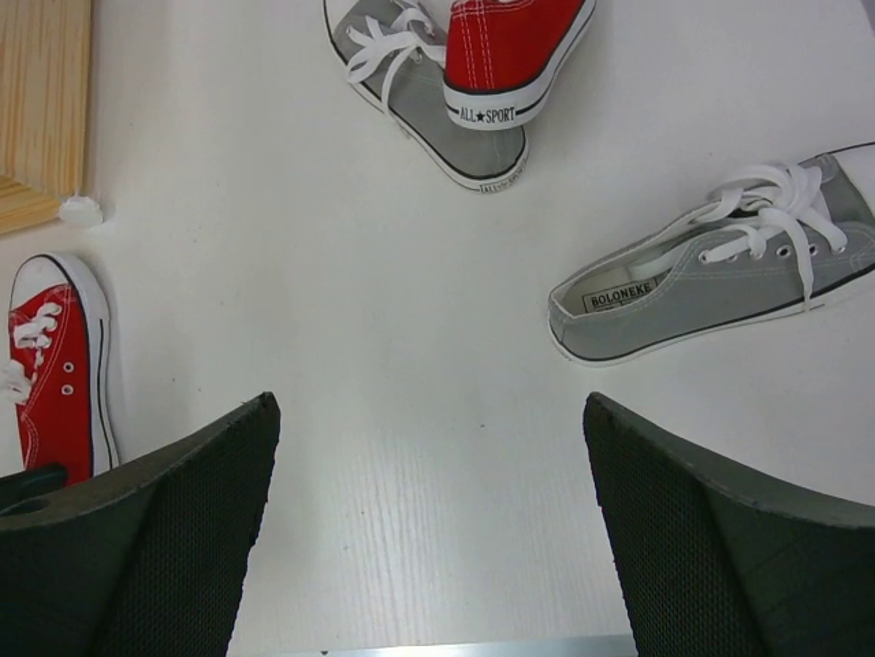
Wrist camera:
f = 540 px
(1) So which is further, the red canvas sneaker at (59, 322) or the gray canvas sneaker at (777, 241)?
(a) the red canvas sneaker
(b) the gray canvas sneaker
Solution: a
